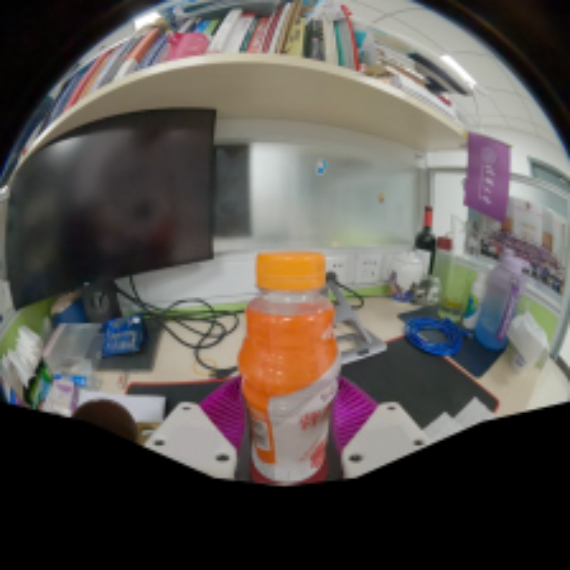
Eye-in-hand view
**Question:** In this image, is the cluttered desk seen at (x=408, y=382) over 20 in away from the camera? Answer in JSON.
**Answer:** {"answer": false}

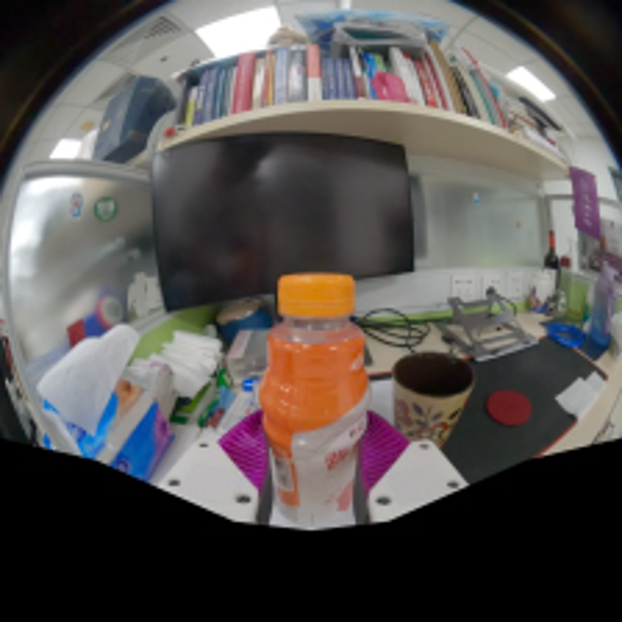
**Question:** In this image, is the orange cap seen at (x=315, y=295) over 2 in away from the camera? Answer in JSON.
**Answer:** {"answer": true}

